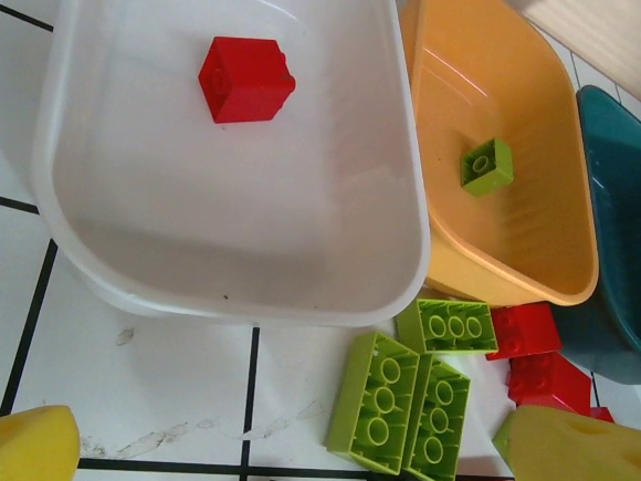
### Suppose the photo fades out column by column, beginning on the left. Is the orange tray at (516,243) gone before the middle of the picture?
no

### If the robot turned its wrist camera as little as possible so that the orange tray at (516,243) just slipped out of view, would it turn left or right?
left

